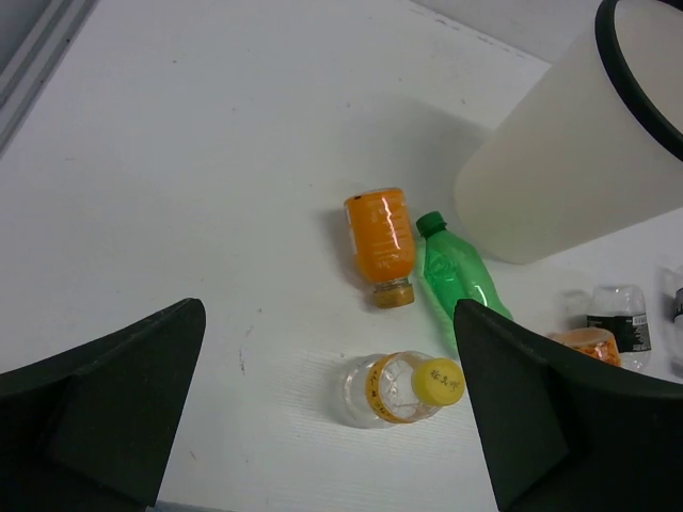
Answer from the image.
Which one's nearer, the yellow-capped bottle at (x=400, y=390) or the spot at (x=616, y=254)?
The yellow-capped bottle at (x=400, y=390) is in front.

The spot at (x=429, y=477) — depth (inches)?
It's 15.6 in away.

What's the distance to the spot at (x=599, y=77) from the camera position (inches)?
Roughly 12.1 in.

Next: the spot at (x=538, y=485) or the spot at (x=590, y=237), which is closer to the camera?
Should be the spot at (x=538, y=485).

